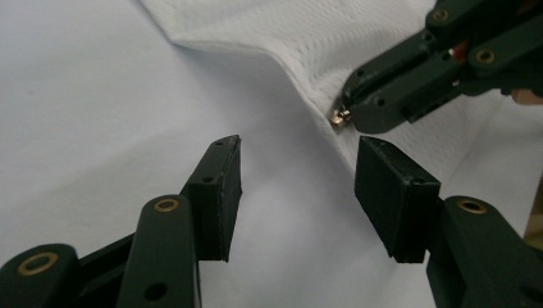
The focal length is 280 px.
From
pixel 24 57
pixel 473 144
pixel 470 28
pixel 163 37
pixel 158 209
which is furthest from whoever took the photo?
pixel 473 144

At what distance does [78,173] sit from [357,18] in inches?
8.87

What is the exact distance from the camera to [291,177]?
6.15 inches

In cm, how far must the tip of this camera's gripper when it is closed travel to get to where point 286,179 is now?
4.3

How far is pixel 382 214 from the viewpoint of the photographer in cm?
8.3

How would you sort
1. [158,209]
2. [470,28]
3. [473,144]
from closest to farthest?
[158,209]
[470,28]
[473,144]

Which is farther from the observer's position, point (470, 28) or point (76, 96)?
point (76, 96)

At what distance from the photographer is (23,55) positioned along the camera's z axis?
129 mm

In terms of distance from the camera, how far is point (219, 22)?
6.93 inches

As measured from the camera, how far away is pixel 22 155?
0.115m

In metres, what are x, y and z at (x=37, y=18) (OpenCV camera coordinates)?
(-0.116, -0.067, 0.138)

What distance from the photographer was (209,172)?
0.078 m

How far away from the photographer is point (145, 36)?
0.511ft

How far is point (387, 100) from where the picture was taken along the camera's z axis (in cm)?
10.2

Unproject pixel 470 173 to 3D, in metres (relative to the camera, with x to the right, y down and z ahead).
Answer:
(0.156, 0.016, 0.214)

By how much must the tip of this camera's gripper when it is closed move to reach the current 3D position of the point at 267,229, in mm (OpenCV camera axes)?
(-12, 32, 28)

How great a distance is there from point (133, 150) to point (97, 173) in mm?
18

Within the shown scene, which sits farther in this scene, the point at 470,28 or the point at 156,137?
the point at 156,137

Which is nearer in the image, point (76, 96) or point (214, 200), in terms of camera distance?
point (214, 200)

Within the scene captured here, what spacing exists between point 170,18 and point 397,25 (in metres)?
0.195

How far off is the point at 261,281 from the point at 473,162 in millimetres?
197

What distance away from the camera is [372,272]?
152mm

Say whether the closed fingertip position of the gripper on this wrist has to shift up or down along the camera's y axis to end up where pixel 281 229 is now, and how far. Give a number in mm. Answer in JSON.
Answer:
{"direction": "down", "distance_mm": 32}

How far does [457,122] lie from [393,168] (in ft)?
0.628

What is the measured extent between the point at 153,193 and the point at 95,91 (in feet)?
0.191

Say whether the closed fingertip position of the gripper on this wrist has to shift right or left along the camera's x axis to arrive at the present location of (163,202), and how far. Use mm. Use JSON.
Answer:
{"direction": "left", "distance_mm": 38}

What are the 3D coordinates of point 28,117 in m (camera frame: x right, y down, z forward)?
(-0.106, -0.016, 0.121)
